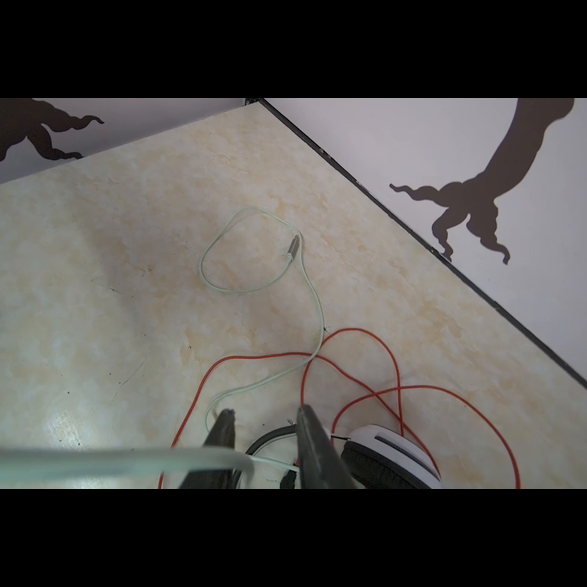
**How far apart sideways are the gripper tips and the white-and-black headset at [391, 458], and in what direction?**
For the white-and-black headset at [391, 458]: 5.0 in to the right.

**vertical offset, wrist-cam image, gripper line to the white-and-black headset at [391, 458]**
Should be 6.7 in down.

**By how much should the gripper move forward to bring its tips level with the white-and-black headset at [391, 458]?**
Approximately 3.1 in.

